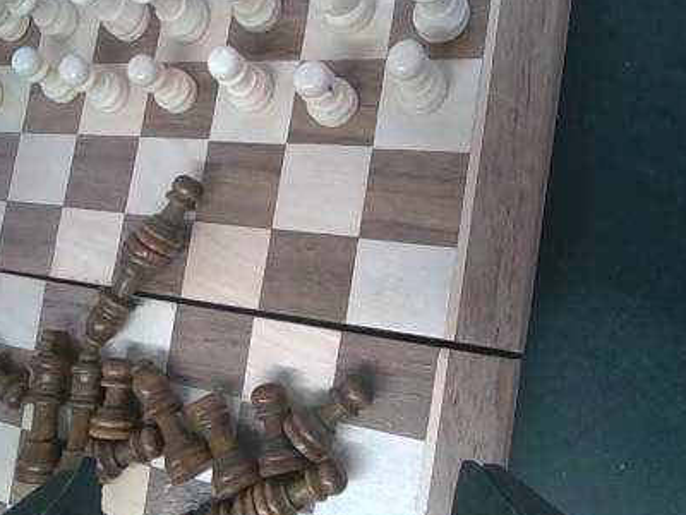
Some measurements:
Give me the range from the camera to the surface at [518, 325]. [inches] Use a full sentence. The photo places the surface at [518, 325] at a depth of 7.8 inches.
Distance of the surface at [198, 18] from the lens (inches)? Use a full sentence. The surface at [198, 18] is at a depth of 9.5 inches.
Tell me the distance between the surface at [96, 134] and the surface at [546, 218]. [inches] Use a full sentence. The segment joining the surface at [96, 134] and the surface at [546, 218] has a length of 6.6 inches.
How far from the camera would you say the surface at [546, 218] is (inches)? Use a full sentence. The surface at [546, 218] sits 8.9 inches from the camera.
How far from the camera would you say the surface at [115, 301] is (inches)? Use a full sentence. Seen from the camera, the surface at [115, 301] lies at a depth of 8.8 inches.
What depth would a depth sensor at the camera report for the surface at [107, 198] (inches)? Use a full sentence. Relative to the camera, the surface at [107, 198] sits at a depth of 9.8 inches.
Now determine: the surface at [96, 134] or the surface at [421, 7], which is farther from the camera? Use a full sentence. When the surface at [96, 134] and the surface at [421, 7] are compared by camera distance, the farther is the surface at [96, 134].
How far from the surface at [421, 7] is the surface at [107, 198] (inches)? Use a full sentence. The real-world distance between the surface at [107, 198] and the surface at [421, 7] is approximately 5.2 inches.
